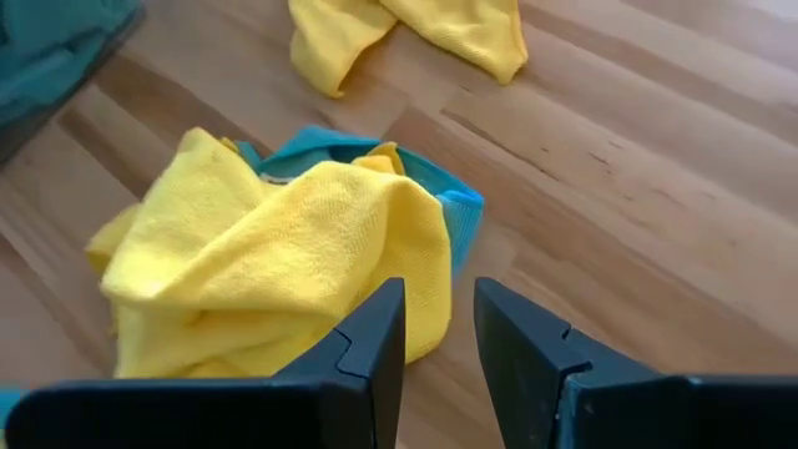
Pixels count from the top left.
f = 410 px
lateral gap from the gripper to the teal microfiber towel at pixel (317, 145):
left 0.07 m
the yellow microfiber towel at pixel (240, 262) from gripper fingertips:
0.12 m
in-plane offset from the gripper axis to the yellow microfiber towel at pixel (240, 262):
left 0.09 m; down 0.03 m
